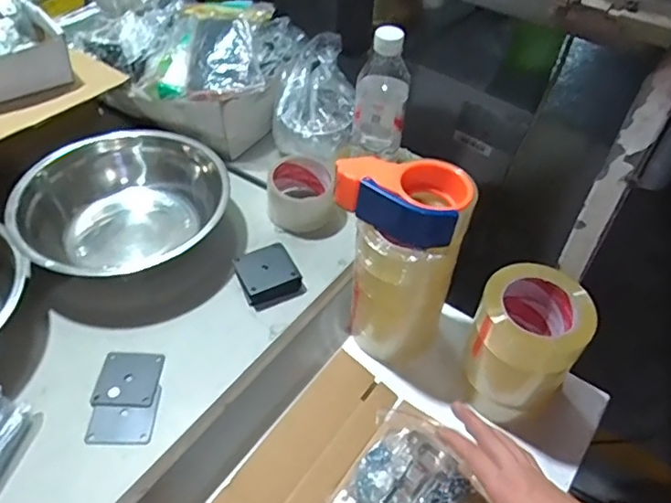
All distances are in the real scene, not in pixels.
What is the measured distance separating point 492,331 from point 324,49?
0.503 meters

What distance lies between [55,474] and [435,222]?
43.2cm

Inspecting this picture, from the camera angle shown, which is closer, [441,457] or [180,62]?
[441,457]

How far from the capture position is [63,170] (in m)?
0.672

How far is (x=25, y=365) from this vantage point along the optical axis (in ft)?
1.954

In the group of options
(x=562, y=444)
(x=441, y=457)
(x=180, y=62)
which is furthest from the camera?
(x=180, y=62)

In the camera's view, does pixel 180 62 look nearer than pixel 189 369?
No

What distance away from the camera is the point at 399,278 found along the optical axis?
0.596 m

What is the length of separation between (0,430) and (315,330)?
366 millimetres

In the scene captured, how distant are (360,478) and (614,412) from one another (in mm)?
907

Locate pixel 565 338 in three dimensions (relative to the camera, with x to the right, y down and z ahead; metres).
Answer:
(0.233, 0.089, 0.570)

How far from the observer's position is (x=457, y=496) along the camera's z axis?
590mm

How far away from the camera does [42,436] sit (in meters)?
0.542

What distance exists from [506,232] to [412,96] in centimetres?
30.9

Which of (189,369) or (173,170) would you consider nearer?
(189,369)

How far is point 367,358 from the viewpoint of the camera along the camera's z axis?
70.4 cm

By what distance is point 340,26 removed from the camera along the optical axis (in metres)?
1.231

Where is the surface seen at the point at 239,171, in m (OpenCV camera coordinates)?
(-0.138, -0.116, 0.811)

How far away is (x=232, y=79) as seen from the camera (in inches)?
29.78

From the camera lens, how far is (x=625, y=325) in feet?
4.216

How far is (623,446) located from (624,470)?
0.064 meters

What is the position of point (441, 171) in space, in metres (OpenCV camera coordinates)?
(0.112, -0.085, 0.594)

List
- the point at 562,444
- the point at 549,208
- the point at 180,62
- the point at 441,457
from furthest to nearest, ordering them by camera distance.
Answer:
the point at 549,208 > the point at 180,62 > the point at 562,444 > the point at 441,457
